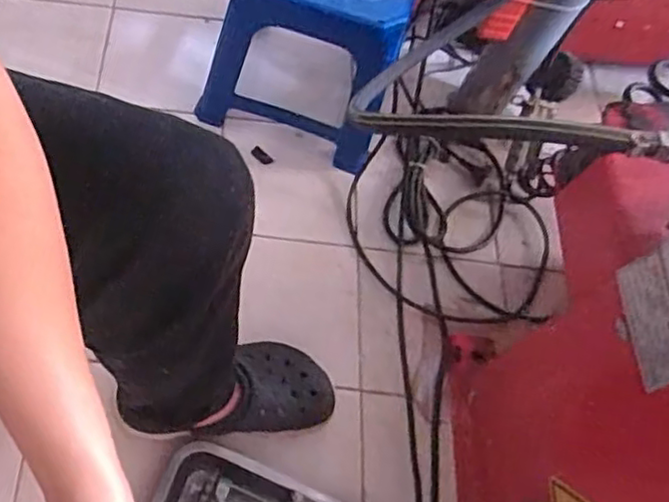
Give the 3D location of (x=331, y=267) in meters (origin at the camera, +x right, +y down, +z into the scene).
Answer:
(-0.010, 0.023, 0.966)

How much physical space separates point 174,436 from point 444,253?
46.4 cm

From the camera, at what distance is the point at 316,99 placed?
1.137 meters

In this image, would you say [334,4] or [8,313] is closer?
[8,313]

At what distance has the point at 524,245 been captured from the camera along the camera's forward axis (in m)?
1.072

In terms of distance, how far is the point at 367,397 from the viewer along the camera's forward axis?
0.898 metres

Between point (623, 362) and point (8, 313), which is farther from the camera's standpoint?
point (623, 362)

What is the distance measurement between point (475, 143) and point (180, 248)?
0.806 m

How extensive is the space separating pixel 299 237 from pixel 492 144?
341 mm

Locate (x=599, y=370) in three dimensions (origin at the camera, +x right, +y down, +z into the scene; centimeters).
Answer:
(30.2, 14.1, 88.5)

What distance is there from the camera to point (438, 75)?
1170 millimetres

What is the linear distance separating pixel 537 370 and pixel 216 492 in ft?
1.397

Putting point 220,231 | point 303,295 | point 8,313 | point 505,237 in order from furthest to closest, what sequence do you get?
point 505,237, point 303,295, point 220,231, point 8,313

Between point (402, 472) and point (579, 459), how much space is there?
0.195 m

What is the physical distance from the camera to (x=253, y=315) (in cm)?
89.5

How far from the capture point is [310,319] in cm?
92.1

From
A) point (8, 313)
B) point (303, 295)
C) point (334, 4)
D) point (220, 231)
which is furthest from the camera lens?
point (303, 295)

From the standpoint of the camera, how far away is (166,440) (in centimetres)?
77.7

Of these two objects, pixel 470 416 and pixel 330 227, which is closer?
pixel 470 416

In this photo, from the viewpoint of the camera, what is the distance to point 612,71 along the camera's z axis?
1286 mm

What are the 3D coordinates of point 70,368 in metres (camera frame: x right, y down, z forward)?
(-0.127, 0.057, 0.307)

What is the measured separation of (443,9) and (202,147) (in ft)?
2.126

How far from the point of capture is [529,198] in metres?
1.090
